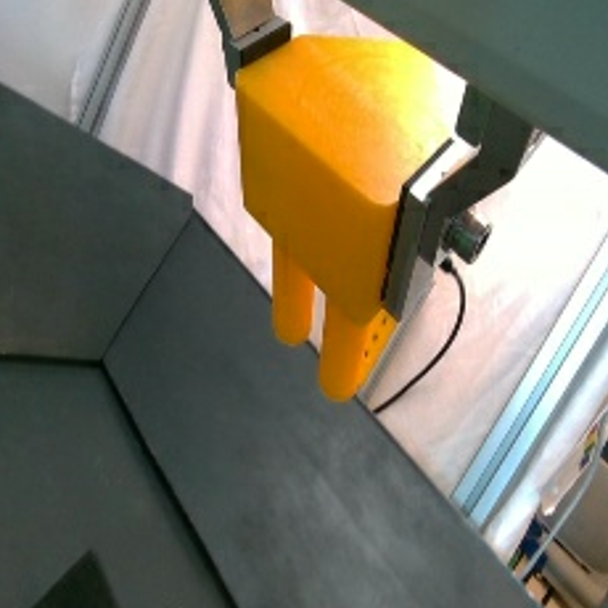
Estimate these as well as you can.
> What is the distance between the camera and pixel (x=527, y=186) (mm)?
Approx. 514 mm.
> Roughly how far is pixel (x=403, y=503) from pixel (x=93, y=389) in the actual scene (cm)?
Approx. 34.3 cm.
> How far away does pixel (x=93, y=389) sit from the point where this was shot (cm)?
Approx. 45.4 cm.
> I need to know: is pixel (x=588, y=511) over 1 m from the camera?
Yes.
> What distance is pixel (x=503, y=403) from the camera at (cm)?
Approx. 48.8 cm.
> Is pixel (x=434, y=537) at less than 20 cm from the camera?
No.
